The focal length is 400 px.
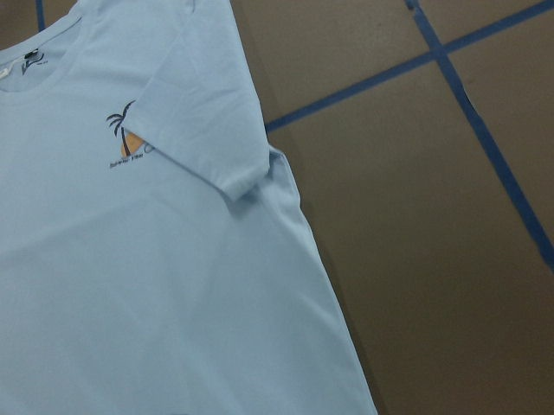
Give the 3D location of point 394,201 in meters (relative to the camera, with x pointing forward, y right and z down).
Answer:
(0.326, 0.094, -0.004)

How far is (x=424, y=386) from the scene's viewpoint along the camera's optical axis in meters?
0.29

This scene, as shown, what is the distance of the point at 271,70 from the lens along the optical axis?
39.2cm

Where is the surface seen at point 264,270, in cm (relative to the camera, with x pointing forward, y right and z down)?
(34.1, -1.2, 5.5)

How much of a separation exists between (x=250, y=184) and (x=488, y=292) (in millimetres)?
208

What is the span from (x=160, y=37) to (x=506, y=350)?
1.446 ft

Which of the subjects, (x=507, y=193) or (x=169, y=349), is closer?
(x=507, y=193)

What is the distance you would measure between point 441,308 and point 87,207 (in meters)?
0.35

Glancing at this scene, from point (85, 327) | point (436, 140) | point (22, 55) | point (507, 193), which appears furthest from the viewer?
point (22, 55)

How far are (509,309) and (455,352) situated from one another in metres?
0.05

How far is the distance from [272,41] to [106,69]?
0.652 ft

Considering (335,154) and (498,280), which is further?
(335,154)

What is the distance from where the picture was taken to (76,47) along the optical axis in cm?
48.0

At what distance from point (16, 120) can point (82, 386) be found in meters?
0.32

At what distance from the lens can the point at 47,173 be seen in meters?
0.44

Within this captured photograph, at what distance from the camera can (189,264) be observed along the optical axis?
14.29 inches

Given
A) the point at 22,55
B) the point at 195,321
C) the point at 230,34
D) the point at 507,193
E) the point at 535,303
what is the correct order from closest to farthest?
the point at 535,303 < the point at 507,193 < the point at 195,321 < the point at 230,34 < the point at 22,55

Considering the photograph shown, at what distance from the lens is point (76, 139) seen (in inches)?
17.37

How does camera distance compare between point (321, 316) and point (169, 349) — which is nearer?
point (321, 316)

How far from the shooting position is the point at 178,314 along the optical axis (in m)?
0.35

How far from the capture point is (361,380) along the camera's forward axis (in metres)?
0.30

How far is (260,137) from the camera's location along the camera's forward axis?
0.37m

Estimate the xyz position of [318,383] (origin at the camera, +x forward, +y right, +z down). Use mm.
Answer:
(306, 31, 136)
